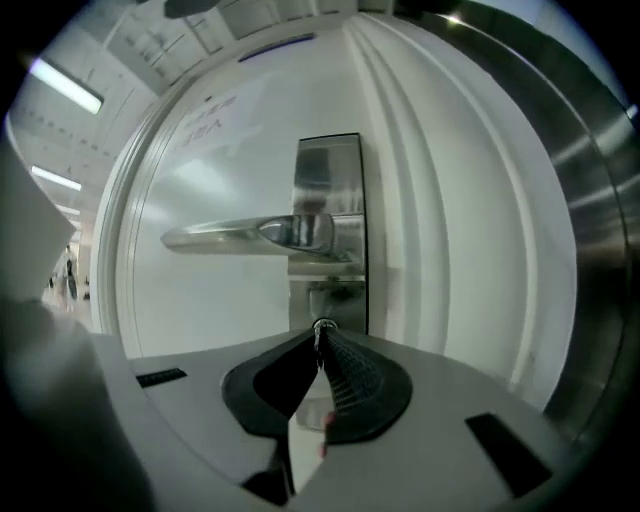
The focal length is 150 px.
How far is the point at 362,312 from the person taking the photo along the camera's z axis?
0.11m

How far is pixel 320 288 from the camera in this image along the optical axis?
12.1cm

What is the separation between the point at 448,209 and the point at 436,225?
15mm

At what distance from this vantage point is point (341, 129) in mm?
143

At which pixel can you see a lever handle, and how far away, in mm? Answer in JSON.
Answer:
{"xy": [250, 236], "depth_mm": 72}

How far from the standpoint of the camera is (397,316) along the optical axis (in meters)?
0.10

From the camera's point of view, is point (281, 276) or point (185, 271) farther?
point (185, 271)

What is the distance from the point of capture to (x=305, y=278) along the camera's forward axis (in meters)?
0.12

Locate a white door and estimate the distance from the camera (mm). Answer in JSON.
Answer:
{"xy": [200, 300], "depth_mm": 156}

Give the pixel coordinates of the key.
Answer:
(322,326)

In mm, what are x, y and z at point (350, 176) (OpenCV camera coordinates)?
(26, -72, 129)

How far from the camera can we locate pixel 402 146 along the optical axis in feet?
0.32

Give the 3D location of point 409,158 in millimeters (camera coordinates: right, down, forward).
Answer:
(68, -74, 96)

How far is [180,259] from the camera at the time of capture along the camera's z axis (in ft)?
0.56

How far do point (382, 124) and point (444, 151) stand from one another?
6.4 cm

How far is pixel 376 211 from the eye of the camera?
12.5 cm

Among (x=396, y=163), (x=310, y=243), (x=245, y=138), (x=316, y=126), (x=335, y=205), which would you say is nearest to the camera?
(x=310, y=243)

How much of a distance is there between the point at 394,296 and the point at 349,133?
0.557 feet

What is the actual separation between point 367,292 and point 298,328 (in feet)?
0.22

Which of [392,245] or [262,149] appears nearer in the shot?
[392,245]

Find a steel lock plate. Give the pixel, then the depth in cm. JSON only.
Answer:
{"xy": [330, 170], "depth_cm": 13.4}
